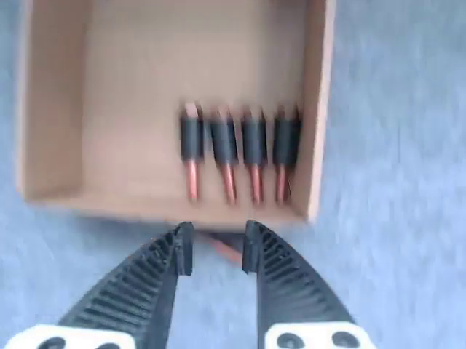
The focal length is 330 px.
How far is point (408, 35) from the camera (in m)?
0.244
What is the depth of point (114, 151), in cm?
26.8
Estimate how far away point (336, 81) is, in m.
0.251
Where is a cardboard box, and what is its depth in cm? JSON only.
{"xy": [109, 67], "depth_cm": 26.7}
